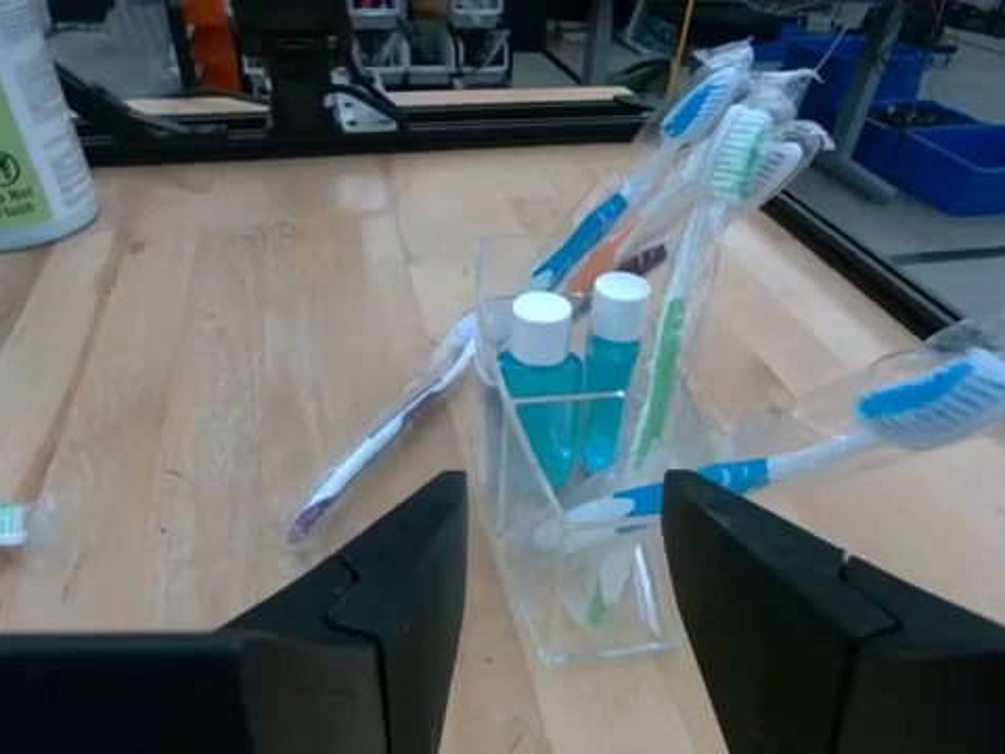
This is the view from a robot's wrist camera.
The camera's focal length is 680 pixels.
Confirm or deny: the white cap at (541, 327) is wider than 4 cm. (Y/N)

N.

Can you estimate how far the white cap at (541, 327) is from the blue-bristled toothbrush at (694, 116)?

About 9.2 cm.

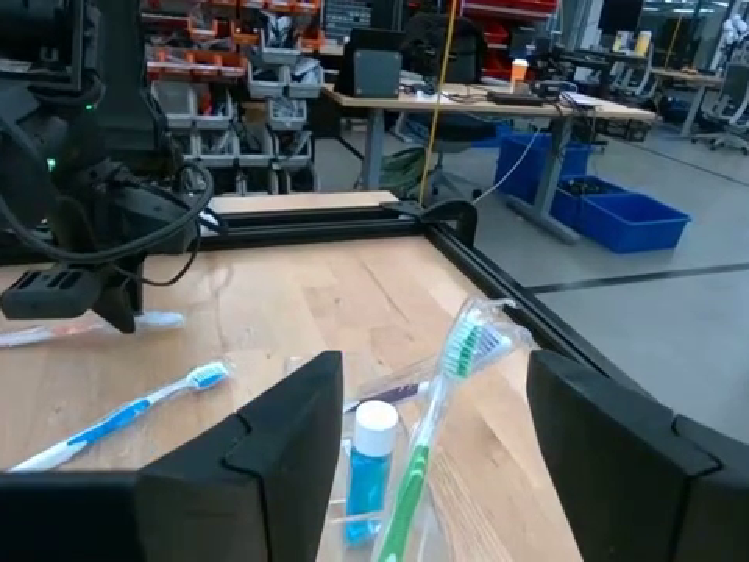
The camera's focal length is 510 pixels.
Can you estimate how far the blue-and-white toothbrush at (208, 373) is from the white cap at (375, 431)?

About 20.4 cm.

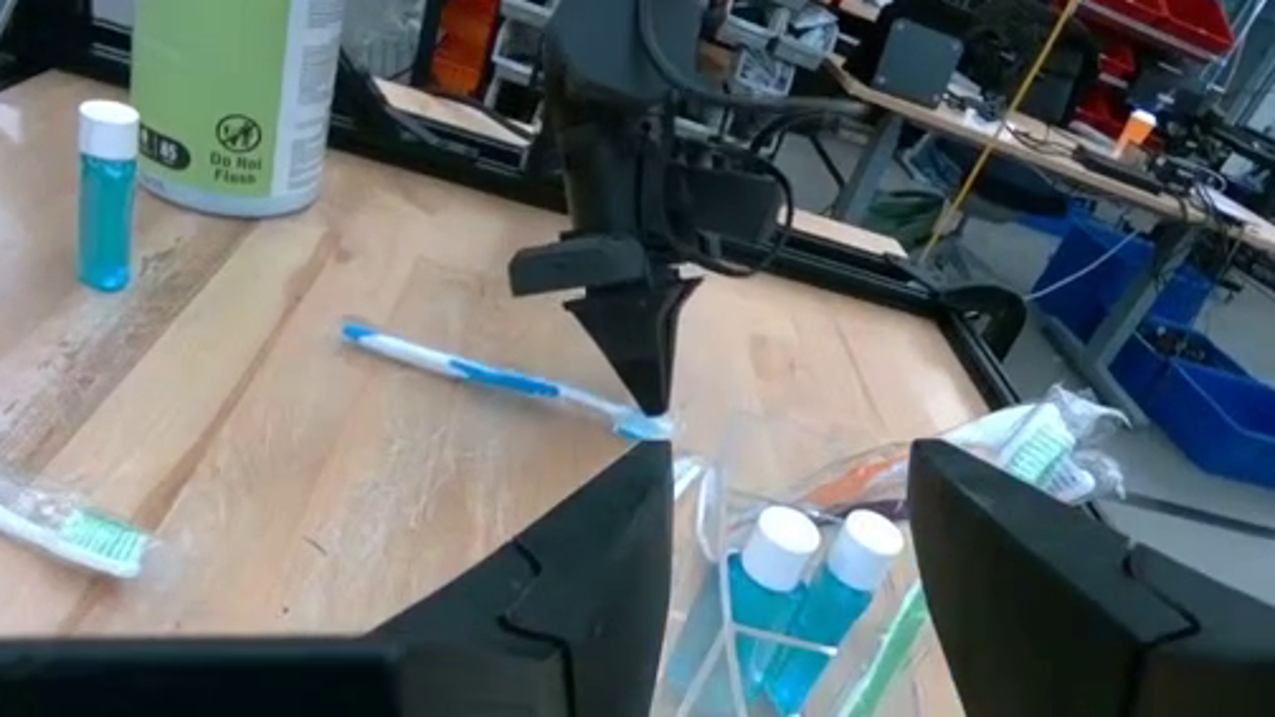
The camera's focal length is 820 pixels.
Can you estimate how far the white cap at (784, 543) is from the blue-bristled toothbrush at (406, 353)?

About 26.1 cm.

